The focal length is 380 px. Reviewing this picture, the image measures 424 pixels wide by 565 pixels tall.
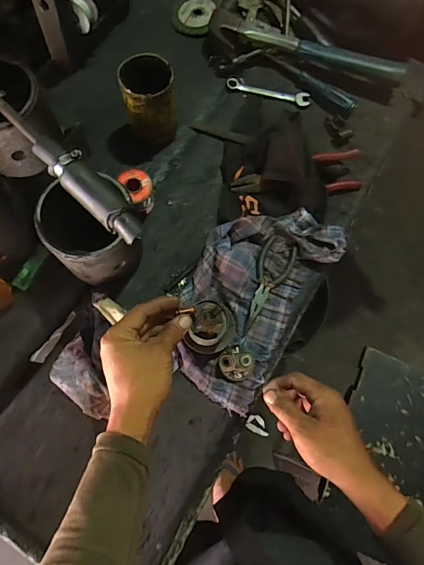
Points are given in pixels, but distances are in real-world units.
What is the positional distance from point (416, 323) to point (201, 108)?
52.60 inches

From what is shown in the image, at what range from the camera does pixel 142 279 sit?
1.896 ft

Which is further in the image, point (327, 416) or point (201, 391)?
point (201, 391)

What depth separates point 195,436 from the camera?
1.675 feet

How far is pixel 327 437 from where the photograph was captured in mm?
402

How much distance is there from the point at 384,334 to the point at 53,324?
1.262m

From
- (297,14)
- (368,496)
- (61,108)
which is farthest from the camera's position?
(297,14)

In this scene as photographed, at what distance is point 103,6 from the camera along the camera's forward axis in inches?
24.27

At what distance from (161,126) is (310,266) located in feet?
1.015

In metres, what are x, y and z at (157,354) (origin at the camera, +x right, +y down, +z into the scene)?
(-0.057, 0.075, 0.401)

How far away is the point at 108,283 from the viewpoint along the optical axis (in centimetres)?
53.0

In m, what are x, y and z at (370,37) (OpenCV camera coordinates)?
(0.290, -0.450, 0.697)

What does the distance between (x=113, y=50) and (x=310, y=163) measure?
0.407 m

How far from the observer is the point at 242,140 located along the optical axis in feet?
2.057

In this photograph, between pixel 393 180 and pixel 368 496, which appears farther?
pixel 393 180

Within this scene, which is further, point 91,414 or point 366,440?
point 366,440

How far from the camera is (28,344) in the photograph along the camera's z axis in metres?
0.534

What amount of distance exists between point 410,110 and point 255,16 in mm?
327

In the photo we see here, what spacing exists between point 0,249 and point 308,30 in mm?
637

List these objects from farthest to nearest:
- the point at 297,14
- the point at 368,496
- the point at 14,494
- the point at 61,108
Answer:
1. the point at 297,14
2. the point at 61,108
3. the point at 14,494
4. the point at 368,496

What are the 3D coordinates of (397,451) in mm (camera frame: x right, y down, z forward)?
(386, 352, 816)

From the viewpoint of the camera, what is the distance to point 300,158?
1.857 feet

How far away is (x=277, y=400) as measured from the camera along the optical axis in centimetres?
44.8
